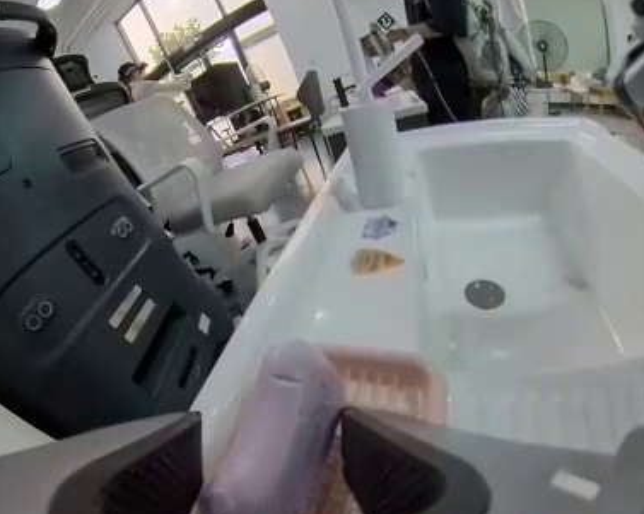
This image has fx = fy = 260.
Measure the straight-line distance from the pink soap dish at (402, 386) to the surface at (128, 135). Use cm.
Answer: 107.8
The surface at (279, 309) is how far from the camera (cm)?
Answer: 17.1
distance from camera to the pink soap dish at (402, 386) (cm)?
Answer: 12.0
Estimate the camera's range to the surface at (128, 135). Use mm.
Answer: 734
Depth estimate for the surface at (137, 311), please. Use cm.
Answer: 38.0
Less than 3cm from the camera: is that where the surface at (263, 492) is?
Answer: no
